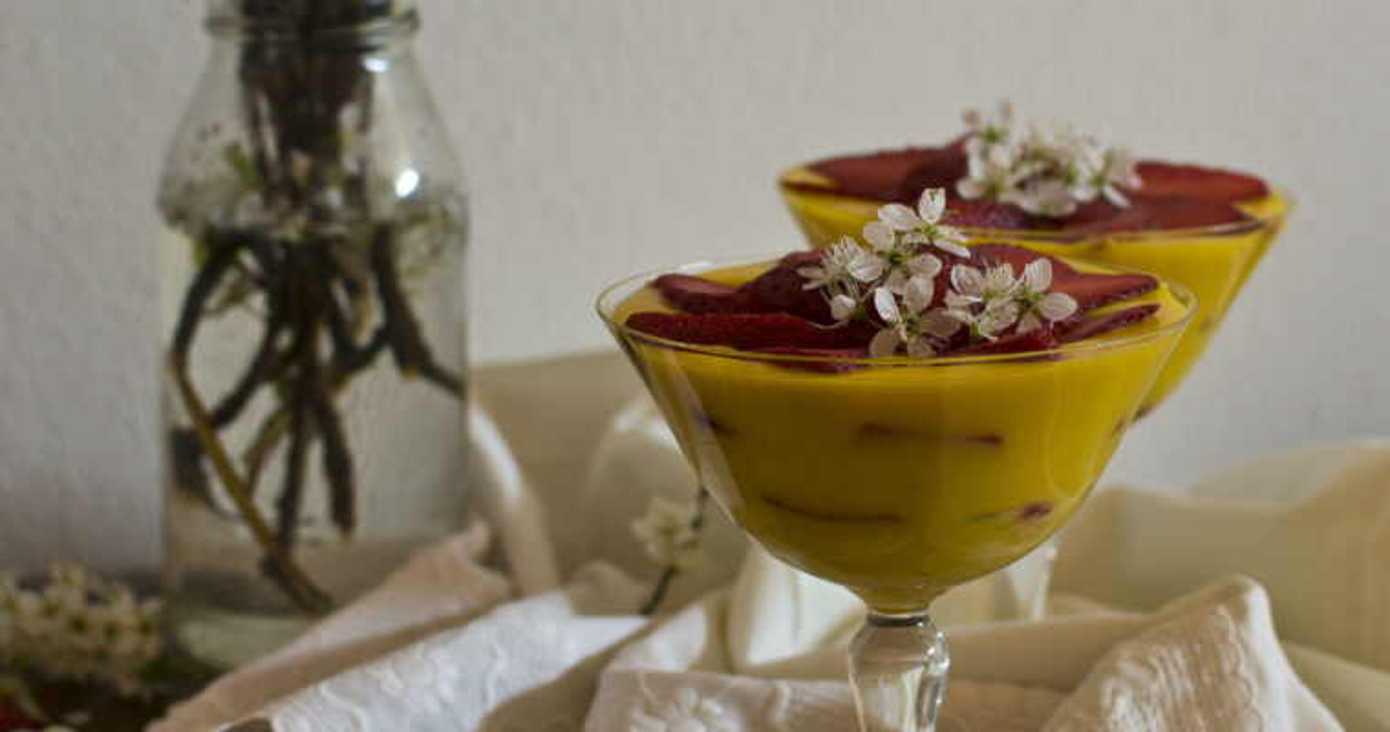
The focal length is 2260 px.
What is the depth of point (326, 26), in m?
0.50
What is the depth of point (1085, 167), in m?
0.45
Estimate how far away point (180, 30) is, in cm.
60.9
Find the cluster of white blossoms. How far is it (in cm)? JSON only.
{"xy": [915, 284], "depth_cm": 34.1}
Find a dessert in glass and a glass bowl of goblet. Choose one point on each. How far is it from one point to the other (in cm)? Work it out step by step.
Dessert in glass: pixel (1059, 218), depth: about 45.4 cm
Glass bowl of goblet: pixel (1140, 251), depth: about 44.2 cm
Difference across the image: about 1.6 cm
Depth difference = 45.4 - 44.2 = 1.2 cm
Straight-line distance = sqrt(difference across the image^2 + depth difference^2) = sqrt(1.6^2 + 1.2^2) = 2.0 cm
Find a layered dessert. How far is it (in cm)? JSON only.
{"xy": [897, 398], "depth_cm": 34.3}
